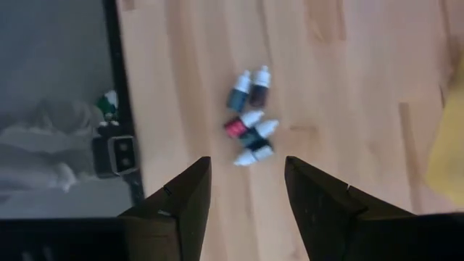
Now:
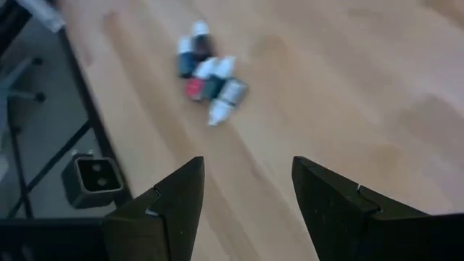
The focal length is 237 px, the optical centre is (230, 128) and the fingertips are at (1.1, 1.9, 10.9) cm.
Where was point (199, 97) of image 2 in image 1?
[235, 137]
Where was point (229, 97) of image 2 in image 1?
[257, 155]
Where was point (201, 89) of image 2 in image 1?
[240, 134]
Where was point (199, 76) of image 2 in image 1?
[244, 122]
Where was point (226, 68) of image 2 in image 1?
[268, 131]
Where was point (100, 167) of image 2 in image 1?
[126, 146]
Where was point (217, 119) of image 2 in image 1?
[241, 162]
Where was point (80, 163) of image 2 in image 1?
[115, 143]
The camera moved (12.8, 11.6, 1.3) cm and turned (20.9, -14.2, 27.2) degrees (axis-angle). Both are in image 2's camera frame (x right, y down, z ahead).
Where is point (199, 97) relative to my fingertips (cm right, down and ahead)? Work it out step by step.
Match in image 1: (235, 137)
Lens distortion: small
Without the rotation = (235, 137) rotated by (-20.9, 14.2, -27.2) degrees = (323, 209)
Parallax in x = 323 - 199 = 124 px
Pixels from centre = 323 - 230 = 93 px
Depth = (focal length * move right - pixels from centre * move ahead) / parallax = (237 * 12.8 - 93 * 1.3) / 124 = (3033.6 - 120.9) / 124 = 2912.7 / 124 = 23.5 cm
Right of the camera = (x - centre x) * depth / focal length = (199 - 230) * 23.5 / 237 = -3.1 cm
Down from the camera = (y - centre y) * depth / focal length = (97 - 128) * 23.5 / 237 = -3.1 cm
From the fingertips = (right, down, depth) - fingertips = (-3.1, -3.1, 23.5) - (1.1, 1.9, 10.9) = (-4.2, -5.0, 12.6) cm
Would the fingertips close on that exact spot? no
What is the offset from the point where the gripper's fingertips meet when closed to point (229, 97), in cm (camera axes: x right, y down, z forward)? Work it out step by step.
Match in image 1: (257, 155)
Lens distortion: small
Without the rotation = (257, 155) rotated by (-20.9, 14.2, -27.2) degrees = (359, 218)
Parallax in x = 359 - 229 = 130 px
Pixels from centre = 359 - 230 = 129 px
Depth = (focal length * move right - pixels from centre * move ahead) / parallax = (237 * 12.8 - 129 * 1.3) / 130 = (3033.6 - 167.7) / 130 = 2865.9 / 130 = 22.0 cm
Right of the camera = (x - centre x) * depth / focal length = (229 - 230) * 22.0 / 237 = -0.1 cm
Down from the camera = (y - centre y) * depth / focal length = (97 - 128) * 22.0 / 237 = -2.9 cm
From the fingertips = (right, down, depth) - fingertips = (-0.1, -2.9, 22.0) - (1.1, 1.9, 10.9) = (-1.2, -4.8, 11.1) cm
Would the fingertips close on that exact spot? no
